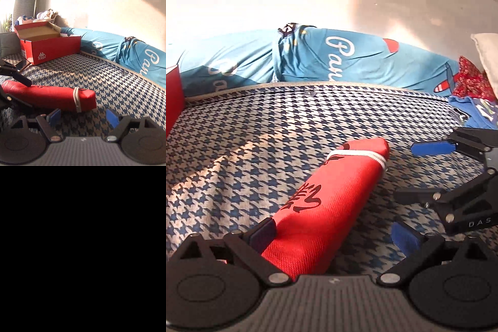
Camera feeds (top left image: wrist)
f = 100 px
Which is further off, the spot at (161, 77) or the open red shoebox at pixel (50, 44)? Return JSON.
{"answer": "open red shoebox at pixel (50, 44)"}
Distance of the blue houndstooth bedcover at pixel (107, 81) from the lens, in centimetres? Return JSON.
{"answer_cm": 32.4}
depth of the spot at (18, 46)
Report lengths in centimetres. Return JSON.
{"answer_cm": 49.1}
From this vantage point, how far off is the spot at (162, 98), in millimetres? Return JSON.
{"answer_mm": 252}
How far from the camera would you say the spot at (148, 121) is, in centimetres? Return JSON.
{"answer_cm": 6.9}
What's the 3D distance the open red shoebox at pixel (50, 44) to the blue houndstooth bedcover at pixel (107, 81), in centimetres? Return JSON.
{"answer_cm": 31.9}
